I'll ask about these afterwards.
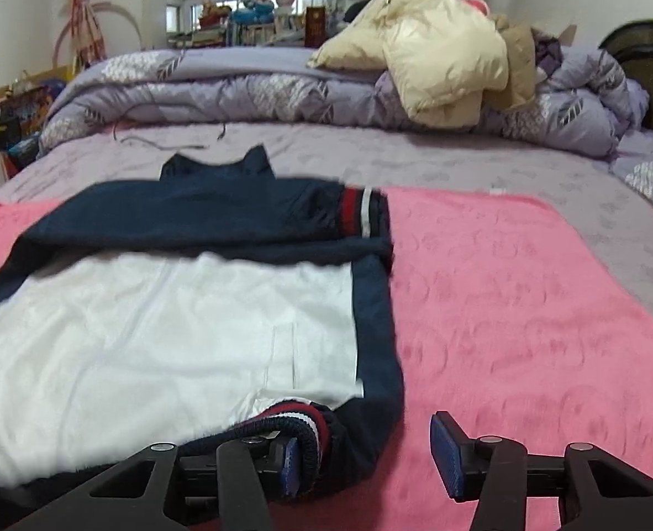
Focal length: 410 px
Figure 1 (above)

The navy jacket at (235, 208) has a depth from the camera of 51.7cm.
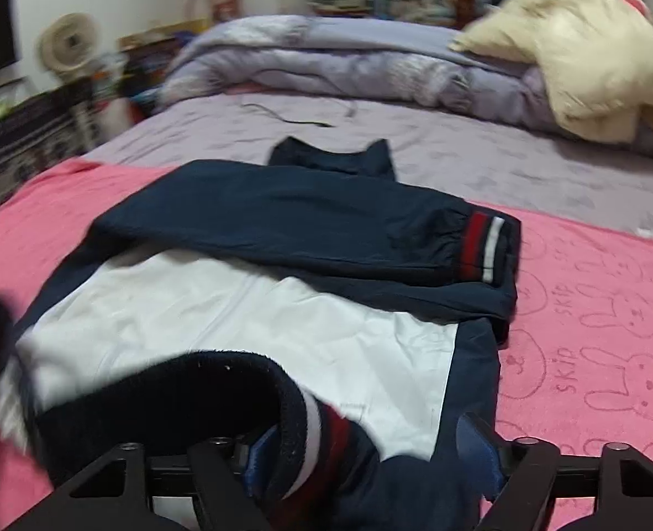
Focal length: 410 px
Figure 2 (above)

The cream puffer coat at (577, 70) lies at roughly 62.5cm from the camera.
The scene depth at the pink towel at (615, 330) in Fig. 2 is 31.7cm.
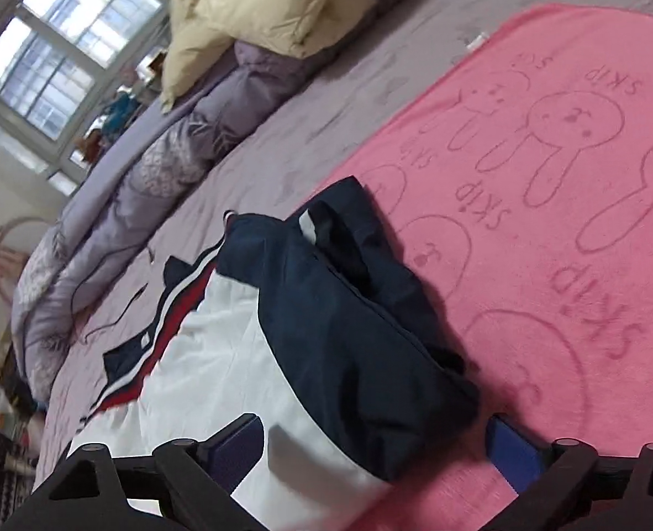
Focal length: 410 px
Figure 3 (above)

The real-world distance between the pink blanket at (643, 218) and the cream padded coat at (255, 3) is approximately 62.6cm.
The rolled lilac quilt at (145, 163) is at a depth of 75.6cm.
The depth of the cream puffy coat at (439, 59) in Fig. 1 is 82.9cm.
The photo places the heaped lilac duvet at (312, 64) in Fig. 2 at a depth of 98.4cm.
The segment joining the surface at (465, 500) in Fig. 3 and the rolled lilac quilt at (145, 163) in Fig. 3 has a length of 81.1cm.
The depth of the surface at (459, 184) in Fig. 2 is 58.4cm.
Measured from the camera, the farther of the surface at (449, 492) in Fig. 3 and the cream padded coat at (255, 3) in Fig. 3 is the cream padded coat at (255, 3) in Fig. 3.
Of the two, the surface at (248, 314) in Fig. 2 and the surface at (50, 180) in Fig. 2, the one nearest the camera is the surface at (248, 314) in Fig. 2.
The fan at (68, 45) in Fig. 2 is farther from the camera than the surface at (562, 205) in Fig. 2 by 72.0cm.
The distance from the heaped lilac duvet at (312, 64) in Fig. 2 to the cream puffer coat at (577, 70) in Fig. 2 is 63.1cm.
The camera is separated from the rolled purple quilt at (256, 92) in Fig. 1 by 100.5cm.
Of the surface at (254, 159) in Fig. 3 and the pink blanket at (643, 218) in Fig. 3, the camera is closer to the pink blanket at (643, 218) in Fig. 3.
